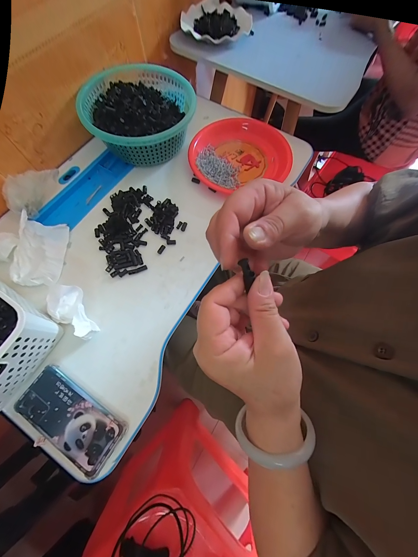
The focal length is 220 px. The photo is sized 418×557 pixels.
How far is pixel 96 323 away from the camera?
15.12 inches

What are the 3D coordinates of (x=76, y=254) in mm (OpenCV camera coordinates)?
(-267, -49, 438)

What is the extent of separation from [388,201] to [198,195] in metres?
0.338

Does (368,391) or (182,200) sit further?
(182,200)

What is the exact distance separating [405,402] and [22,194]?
2.125 ft

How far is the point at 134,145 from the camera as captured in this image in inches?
17.48

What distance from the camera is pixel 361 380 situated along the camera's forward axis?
18.9 centimetres

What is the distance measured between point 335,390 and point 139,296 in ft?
1.074

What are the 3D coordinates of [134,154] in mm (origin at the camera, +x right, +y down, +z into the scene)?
(-165, -273, 479)

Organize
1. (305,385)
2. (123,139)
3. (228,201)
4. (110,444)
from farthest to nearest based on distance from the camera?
(123,139) → (110,444) → (305,385) → (228,201)

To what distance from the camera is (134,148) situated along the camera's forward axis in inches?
18.18

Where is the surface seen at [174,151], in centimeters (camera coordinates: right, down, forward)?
(-8.1, -30.0, 51.0)

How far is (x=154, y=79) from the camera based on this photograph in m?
0.553

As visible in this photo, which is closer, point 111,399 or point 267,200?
point 267,200

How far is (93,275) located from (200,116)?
530 mm

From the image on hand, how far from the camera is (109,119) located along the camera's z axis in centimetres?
47.0

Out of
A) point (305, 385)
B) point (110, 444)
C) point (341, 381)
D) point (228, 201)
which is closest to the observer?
point (228, 201)

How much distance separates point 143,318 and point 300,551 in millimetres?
324

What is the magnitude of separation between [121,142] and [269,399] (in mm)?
506

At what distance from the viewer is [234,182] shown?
1.640 feet

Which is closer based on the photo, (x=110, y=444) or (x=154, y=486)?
(x=110, y=444)

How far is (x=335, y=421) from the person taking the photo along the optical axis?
0.633 feet

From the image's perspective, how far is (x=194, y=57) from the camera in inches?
26.28
